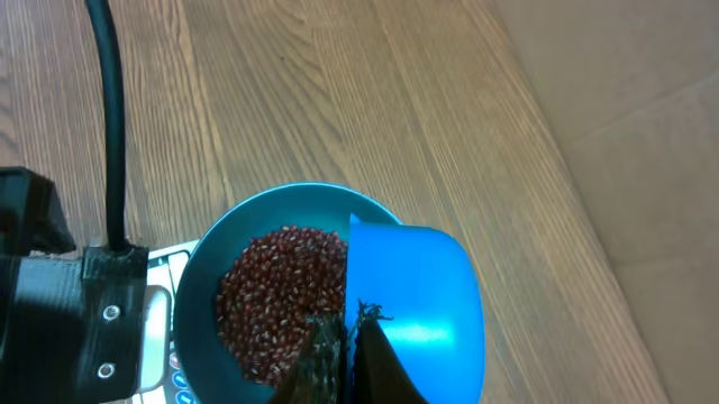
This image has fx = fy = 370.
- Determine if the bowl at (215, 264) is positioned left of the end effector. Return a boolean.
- True
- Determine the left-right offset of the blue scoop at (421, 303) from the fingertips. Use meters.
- Estimate: 0.018 m to the right.
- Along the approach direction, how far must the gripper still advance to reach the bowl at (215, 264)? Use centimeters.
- It's 14.3 cm.
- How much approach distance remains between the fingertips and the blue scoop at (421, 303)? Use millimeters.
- Still 7 mm.
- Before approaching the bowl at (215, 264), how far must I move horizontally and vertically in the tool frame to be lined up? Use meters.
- Move the gripper 0.101 m to the left and 0.077 m down.
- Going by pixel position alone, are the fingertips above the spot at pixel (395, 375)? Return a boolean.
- True.
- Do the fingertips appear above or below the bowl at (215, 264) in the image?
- The fingertips appear below the bowl at (215, 264) in the image.
